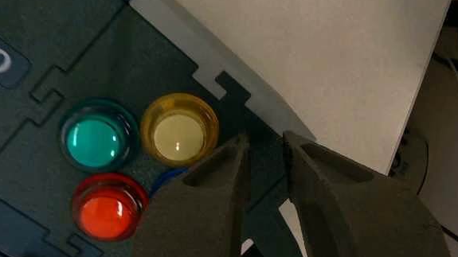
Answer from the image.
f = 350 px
Query: What is the distance between the camera and the yellow button?
Result: Its depth is about 14.1 cm.
Query: In this image, is the yellow button narrower than 1 cm?
Result: no
